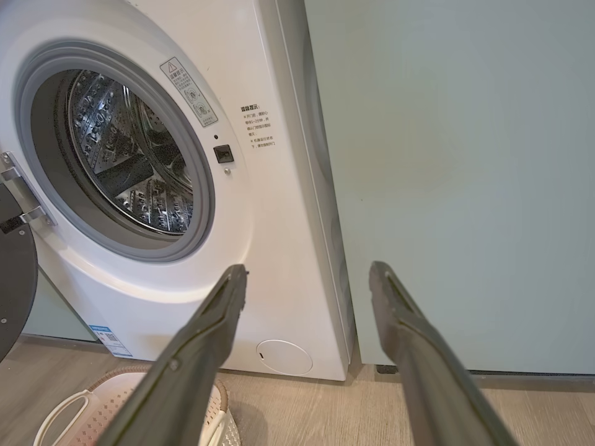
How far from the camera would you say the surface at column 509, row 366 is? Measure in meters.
0.455 m
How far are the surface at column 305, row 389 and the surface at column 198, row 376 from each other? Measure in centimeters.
61.4 cm
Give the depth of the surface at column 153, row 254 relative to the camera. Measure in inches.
20.9 in
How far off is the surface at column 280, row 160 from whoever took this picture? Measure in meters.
0.355 m
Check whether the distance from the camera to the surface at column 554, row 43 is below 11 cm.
no
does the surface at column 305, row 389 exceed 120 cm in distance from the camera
no
